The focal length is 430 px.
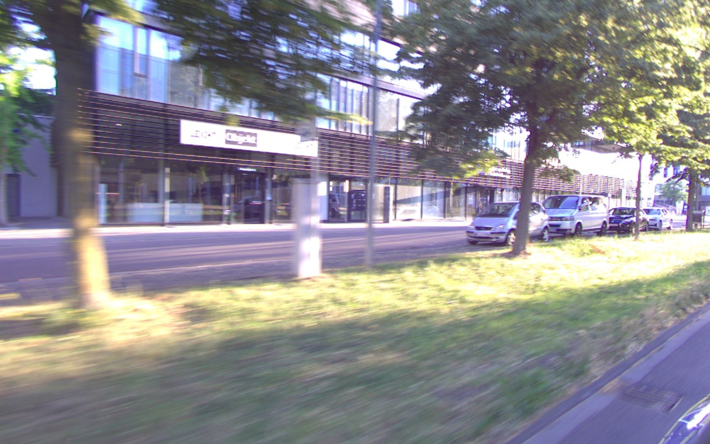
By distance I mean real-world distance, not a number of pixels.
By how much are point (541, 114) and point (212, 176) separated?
20.3 metres

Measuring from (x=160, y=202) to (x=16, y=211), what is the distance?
1118 centimetres

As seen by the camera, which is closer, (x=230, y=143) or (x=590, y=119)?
(x=590, y=119)

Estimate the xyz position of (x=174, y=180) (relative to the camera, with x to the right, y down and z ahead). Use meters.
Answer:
(-9.27, -2.07, 21.70)

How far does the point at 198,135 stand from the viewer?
1793 centimetres

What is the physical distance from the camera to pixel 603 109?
10704 millimetres

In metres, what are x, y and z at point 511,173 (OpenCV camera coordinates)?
(12.85, -3.85, 35.03)

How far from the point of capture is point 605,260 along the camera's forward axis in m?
10.8

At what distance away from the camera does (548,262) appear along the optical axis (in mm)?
10378

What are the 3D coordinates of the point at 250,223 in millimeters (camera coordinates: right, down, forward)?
(-5068, 55, 20599)

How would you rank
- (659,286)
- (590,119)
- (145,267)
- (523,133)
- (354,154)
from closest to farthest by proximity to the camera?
(659,286), (145,267), (590,119), (523,133), (354,154)

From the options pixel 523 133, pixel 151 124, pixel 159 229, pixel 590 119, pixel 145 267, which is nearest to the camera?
pixel 145 267

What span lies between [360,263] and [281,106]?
14.6 ft

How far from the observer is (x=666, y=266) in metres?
9.74

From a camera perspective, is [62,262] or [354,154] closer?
[62,262]

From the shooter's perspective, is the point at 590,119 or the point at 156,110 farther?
the point at 156,110

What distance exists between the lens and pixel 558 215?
1837cm

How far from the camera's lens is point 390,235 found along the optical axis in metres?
17.5

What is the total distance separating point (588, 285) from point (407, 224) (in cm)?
1693

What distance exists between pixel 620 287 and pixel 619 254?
589 cm

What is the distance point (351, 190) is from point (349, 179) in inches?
24.1

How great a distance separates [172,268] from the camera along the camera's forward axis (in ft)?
29.3

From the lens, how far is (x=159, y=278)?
777 centimetres
